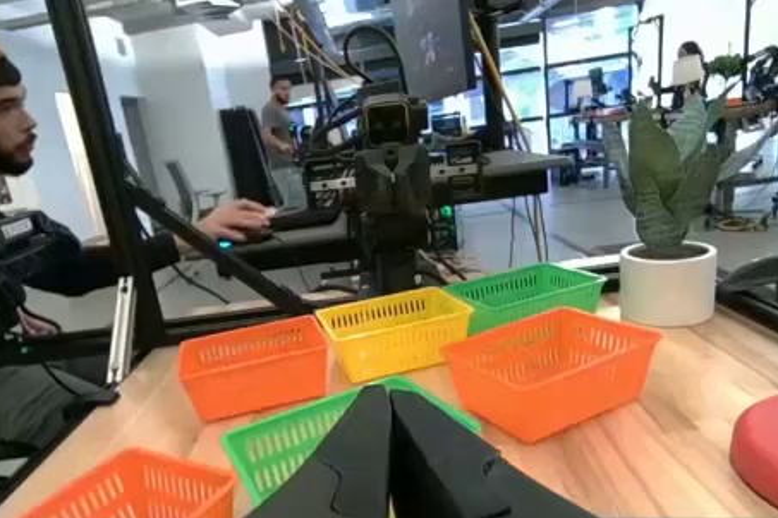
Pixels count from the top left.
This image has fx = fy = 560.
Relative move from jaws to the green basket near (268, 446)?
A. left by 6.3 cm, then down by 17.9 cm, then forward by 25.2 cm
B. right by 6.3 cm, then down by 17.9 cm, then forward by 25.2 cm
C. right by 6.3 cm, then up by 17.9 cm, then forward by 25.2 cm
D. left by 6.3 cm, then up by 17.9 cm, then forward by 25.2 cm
A.
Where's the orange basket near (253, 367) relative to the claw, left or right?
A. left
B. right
A.
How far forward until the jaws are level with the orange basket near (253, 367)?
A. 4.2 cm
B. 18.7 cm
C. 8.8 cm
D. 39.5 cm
D.
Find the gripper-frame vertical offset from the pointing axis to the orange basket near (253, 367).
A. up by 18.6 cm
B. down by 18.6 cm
B.
